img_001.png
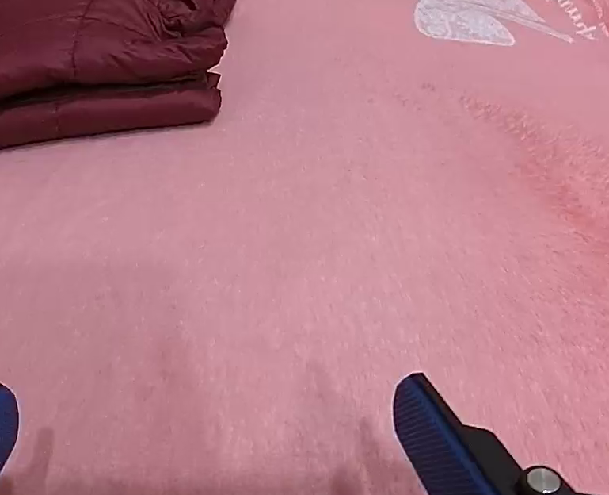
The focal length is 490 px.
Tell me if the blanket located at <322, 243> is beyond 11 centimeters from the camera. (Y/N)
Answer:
Y
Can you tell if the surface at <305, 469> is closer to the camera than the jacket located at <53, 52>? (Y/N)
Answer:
Y
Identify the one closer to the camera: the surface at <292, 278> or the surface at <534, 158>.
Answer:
surface at <292, 278>
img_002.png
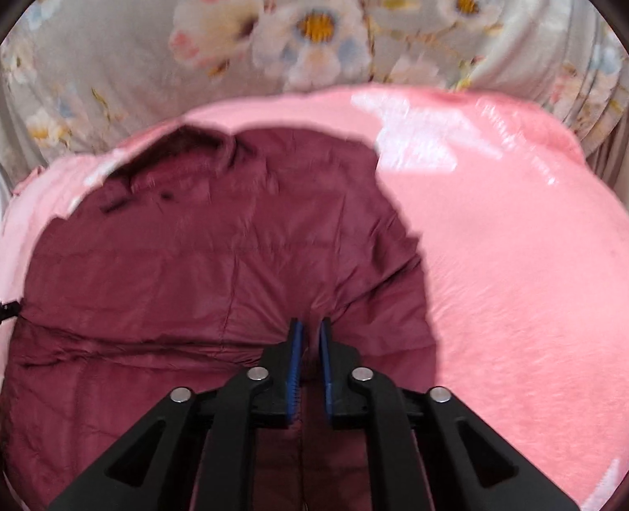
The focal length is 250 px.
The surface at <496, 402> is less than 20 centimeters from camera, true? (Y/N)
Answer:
Y
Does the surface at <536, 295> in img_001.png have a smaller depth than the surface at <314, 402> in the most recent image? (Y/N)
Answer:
N
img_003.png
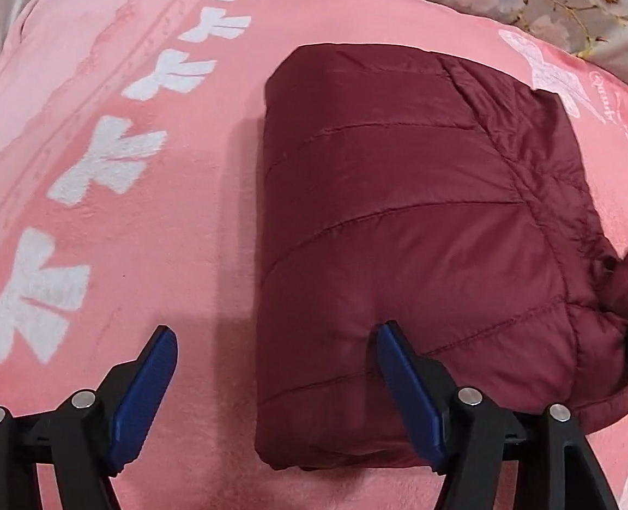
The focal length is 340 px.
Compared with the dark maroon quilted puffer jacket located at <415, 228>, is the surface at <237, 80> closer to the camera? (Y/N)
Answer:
N
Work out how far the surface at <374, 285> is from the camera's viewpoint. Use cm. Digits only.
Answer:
12.6
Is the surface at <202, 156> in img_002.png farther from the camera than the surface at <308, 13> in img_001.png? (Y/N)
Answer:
N
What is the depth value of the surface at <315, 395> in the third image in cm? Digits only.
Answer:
11.6
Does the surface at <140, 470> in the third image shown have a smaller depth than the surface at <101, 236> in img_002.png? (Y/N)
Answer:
Y
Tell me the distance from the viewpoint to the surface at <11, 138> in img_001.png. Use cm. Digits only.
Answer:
24.9
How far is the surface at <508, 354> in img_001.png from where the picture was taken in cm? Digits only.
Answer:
16.7
